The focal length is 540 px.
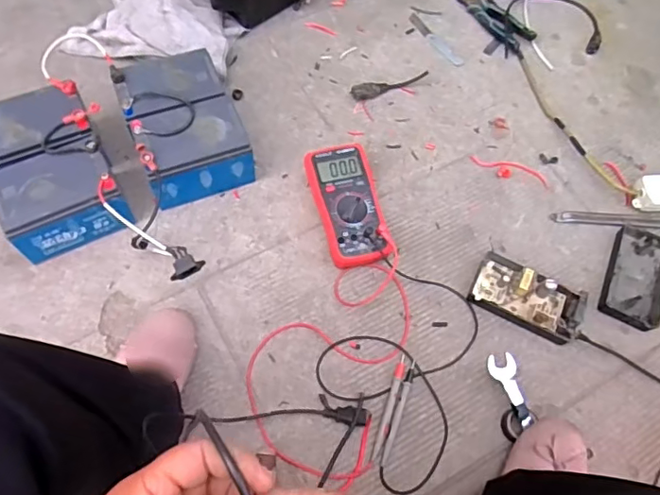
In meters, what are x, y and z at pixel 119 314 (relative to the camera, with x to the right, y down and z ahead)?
(-0.288, 0.091, 0.736)

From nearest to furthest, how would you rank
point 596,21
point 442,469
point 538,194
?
1. point 442,469
2. point 538,194
3. point 596,21

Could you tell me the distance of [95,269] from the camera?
0.758 metres

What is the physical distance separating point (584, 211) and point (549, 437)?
0.379 metres

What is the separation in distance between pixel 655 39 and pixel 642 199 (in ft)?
1.403

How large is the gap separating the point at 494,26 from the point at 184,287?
2.409ft

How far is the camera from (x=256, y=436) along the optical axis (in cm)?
68.0

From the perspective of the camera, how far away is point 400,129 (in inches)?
35.69

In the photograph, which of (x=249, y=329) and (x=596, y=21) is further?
(x=596, y=21)

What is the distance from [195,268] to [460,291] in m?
0.376

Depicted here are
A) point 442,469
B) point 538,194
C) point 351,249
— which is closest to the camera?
point 442,469

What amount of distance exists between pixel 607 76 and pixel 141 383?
948 millimetres

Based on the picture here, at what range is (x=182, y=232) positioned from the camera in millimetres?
796

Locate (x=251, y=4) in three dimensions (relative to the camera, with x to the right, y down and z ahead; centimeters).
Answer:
(-13.5, -42.0, 92.7)

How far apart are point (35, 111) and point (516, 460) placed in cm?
77.9

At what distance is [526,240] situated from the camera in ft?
2.711

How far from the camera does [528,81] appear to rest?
3.170ft

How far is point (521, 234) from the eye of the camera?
2.722ft

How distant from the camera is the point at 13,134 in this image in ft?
2.396

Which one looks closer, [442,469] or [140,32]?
[442,469]

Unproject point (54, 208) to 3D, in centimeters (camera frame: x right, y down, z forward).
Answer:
(-35.7, -5.1, 69.6)

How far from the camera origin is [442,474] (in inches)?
26.42

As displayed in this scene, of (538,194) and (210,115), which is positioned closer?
(210,115)
